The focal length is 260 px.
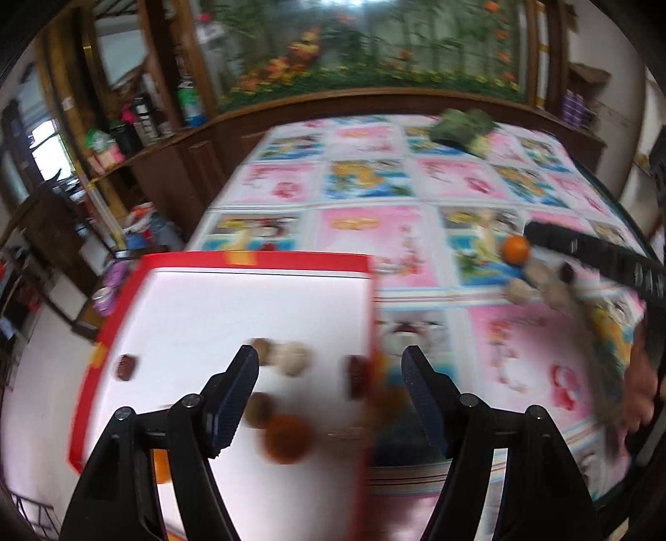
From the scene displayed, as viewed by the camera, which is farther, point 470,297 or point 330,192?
point 330,192

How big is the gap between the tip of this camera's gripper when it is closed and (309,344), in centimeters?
6.9

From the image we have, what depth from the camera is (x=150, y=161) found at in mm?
1102

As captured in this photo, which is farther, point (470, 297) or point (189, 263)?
point (189, 263)

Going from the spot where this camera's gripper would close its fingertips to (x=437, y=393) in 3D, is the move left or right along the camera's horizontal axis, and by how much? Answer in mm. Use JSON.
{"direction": "right", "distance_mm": 37}

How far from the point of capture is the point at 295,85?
3.309 feet

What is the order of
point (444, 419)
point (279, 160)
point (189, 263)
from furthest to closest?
1. point (279, 160)
2. point (189, 263)
3. point (444, 419)

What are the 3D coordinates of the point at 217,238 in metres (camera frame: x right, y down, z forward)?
(-0.144, -0.055, 0.301)

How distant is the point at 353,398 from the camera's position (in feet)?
0.543

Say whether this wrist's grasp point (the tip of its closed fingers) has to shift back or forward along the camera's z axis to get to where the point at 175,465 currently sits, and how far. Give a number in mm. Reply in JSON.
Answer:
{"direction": "back", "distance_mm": 87}

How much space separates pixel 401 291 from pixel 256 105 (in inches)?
52.16

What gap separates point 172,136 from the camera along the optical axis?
108.6 centimetres

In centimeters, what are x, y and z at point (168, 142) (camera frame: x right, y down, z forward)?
(-87.7, -75.9, 103.9)

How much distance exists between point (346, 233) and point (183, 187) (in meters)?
1.421

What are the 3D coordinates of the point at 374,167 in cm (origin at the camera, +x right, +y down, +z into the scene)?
(7.2, -18.4, 37.9)

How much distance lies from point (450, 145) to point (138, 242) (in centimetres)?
168.6

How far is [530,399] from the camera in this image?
139 mm

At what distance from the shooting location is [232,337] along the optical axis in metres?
0.205

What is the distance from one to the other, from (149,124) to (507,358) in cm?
195.4

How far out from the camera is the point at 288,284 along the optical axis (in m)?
0.238

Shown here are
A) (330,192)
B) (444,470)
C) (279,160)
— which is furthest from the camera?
(279,160)

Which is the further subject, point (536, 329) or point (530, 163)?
point (530, 163)

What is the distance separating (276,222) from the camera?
0.315 meters

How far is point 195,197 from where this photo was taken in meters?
1.323

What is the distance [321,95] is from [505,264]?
1.192 metres

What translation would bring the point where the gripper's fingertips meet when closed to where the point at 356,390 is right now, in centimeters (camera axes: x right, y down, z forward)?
(1.8, 4.1, 3.5)

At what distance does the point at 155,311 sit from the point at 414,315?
261 millimetres
